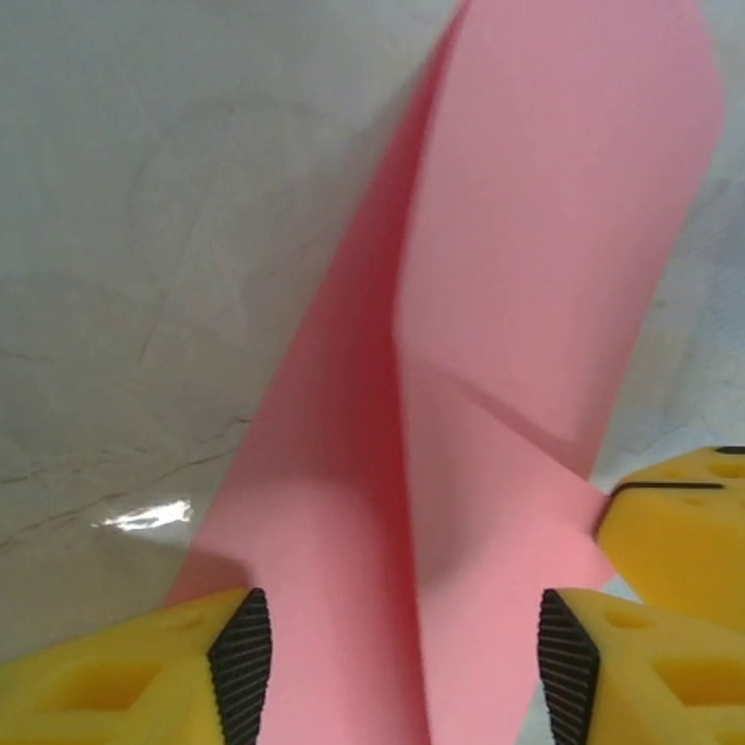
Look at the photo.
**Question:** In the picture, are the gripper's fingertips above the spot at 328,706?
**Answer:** yes

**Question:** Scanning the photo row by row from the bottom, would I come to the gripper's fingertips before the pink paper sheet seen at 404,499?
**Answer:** yes

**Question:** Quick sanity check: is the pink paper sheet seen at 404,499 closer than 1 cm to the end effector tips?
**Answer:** no

